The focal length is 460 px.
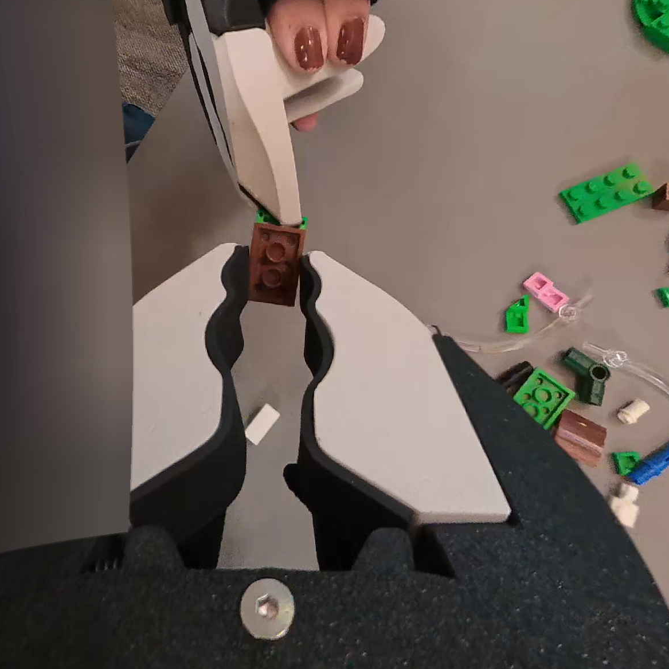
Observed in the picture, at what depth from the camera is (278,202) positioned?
139mm

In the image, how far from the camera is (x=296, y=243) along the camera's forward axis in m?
0.143

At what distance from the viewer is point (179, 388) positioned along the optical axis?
3.10 inches

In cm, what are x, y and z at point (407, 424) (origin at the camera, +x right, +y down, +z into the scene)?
(1.1, 1.4, 7.9)

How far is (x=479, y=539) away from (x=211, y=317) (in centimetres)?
6.1

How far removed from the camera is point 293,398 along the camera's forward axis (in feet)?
0.685

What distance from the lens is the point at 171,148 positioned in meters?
0.233

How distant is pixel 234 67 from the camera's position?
4.73 inches

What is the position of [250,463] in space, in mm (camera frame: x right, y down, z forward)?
(-39, 55, 205)

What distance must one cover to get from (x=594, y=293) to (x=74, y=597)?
0.212 metres

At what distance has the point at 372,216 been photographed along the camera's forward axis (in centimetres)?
22.0

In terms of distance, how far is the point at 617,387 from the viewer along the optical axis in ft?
0.661

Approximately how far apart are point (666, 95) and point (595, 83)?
1.12 inches

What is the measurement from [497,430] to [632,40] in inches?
9.30

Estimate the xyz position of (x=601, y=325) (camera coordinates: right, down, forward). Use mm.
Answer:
(105, -6, 205)

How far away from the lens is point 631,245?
0.210m
